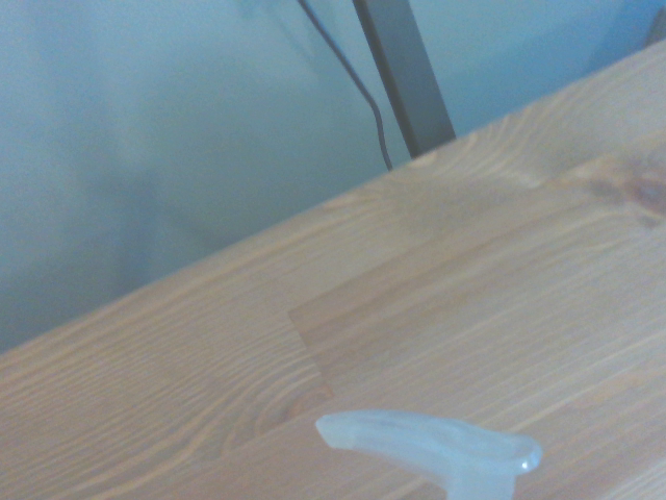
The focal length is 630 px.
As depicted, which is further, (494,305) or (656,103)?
(656,103)

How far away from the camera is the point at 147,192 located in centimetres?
67.8

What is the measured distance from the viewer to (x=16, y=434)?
0.26m

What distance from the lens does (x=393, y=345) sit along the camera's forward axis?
0.895ft

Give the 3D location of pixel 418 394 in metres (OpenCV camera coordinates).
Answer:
(0.036, 0.060, 0.262)

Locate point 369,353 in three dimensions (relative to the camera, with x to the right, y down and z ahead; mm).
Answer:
(16, 44, 271)

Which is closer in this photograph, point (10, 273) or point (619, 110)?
point (619, 110)

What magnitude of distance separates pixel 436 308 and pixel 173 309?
0.12 meters

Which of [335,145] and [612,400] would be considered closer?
[612,400]

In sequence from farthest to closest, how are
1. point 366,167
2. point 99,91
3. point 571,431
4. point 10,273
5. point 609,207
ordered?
point 366,167 → point 10,273 → point 99,91 → point 609,207 → point 571,431

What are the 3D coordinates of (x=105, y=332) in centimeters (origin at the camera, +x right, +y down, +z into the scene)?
(-10.1, 3.7, 28.2)

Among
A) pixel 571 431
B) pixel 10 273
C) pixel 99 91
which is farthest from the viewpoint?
pixel 10 273

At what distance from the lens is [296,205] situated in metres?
0.82

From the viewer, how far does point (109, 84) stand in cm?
56.2

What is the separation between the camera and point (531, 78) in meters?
0.93

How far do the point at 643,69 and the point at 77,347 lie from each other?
324 mm

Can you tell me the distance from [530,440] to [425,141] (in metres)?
0.20

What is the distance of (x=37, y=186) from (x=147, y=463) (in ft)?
1.42

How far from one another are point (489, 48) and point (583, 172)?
1.885 feet

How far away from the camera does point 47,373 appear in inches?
10.79

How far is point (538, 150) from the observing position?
1.060 ft

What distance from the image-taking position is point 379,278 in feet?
0.95
